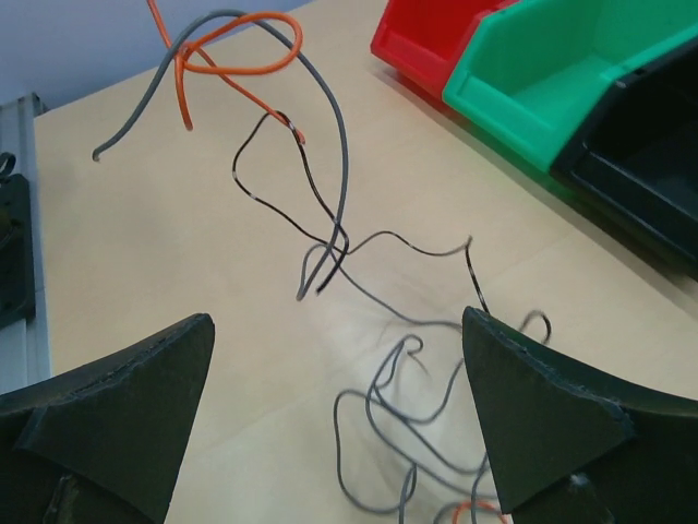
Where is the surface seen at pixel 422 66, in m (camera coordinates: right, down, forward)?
(0.064, -0.178, 0.384)

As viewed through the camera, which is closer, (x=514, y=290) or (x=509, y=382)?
(x=509, y=382)

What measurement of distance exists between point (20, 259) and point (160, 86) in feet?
0.897

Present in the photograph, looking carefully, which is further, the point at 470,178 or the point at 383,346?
the point at 470,178

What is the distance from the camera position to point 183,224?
369mm

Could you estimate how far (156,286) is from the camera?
0.333 m

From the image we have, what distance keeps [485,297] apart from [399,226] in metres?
0.086

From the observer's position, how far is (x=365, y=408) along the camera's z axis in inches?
9.79

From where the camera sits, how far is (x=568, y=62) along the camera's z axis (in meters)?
0.398

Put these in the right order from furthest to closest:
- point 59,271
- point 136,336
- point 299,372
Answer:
point 59,271 > point 136,336 > point 299,372

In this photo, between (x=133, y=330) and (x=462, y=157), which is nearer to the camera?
(x=133, y=330)

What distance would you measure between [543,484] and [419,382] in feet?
0.548

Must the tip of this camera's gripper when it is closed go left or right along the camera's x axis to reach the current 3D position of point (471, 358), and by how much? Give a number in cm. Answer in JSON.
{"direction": "right", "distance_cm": 4.4}

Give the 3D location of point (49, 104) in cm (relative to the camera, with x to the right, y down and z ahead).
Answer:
(-41.5, -22.1, 58.5)

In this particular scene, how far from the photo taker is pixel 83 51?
562 mm

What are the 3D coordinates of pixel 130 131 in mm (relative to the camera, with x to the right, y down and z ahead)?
(-246, -149, 476)

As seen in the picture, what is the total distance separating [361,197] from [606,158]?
0.174 meters

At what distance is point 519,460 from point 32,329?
0.363 metres

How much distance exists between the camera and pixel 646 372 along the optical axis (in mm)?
234

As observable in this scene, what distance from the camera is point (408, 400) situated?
0.248 m

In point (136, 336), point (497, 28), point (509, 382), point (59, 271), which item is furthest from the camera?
point (59, 271)

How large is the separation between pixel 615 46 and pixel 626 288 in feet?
0.828

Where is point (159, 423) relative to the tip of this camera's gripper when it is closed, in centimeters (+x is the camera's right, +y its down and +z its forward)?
(-4.3, 2.0, -4.2)

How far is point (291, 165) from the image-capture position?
390 millimetres

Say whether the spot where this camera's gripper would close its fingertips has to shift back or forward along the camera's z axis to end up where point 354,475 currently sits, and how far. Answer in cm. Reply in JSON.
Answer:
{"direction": "forward", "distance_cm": 7.9}

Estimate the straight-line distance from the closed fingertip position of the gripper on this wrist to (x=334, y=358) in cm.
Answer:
12.8

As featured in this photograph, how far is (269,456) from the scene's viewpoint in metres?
0.242
